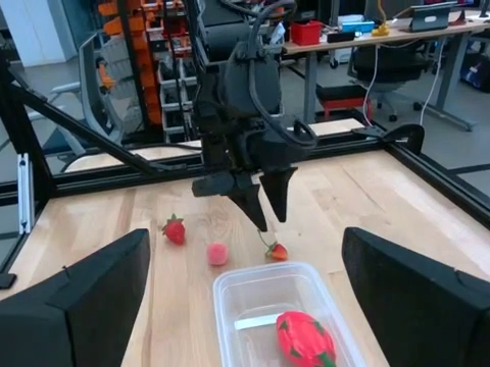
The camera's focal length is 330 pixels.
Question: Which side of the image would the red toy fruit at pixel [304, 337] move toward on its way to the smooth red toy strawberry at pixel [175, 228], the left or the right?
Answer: left

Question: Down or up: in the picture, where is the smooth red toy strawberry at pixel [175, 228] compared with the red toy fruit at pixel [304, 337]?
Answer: up

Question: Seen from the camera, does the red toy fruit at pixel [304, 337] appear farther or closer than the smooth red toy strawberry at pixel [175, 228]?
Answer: closer

